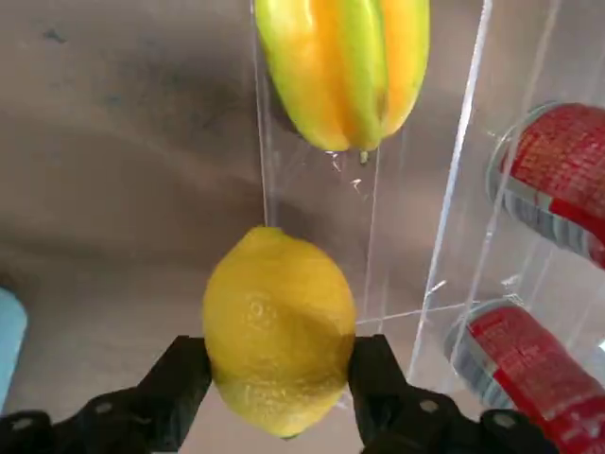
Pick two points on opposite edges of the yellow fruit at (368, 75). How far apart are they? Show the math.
Real span ≈ 6.7 cm
Edges: (271, 75), (423, 75)
Span in pixels = 423 − 271 = 152 px
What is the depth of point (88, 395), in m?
0.27
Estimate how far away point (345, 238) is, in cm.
25.5
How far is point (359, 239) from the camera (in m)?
0.26
